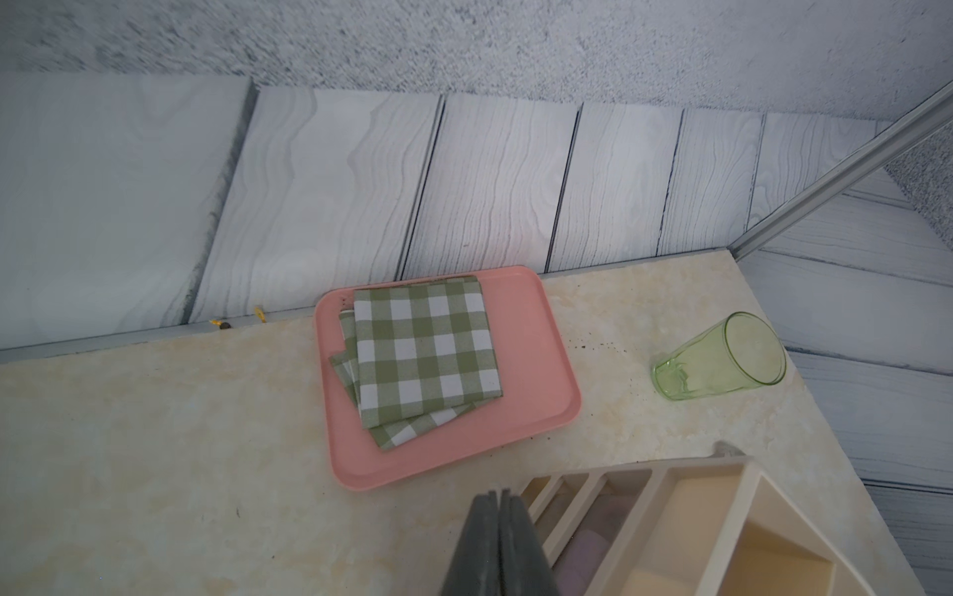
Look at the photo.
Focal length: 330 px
<question>If you stood beside the camera facing the same way as the lens, which side is the green translucent cup on, right or left?</question>
<answer>Right</answer>
<question>Starting from the middle of the photo, should the arm slide left or right to avoid the green translucent cup?</question>
<answer>Left</answer>
